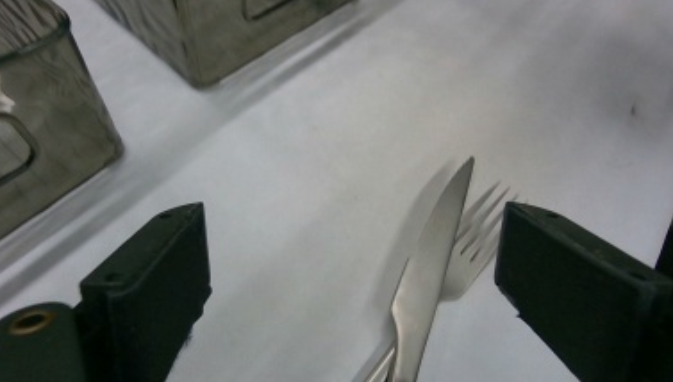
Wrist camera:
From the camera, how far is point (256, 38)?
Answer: Approximately 224 mm
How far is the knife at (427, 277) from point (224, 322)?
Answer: Approximately 93 mm
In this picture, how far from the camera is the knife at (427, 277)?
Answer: Approximately 178 mm
